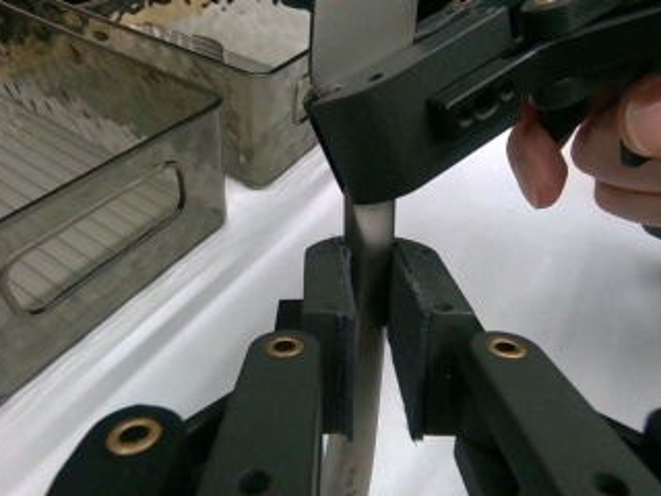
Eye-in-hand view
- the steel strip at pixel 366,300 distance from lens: 4 inches
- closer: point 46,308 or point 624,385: point 46,308
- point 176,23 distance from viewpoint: 17 inches
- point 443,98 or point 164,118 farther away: point 164,118
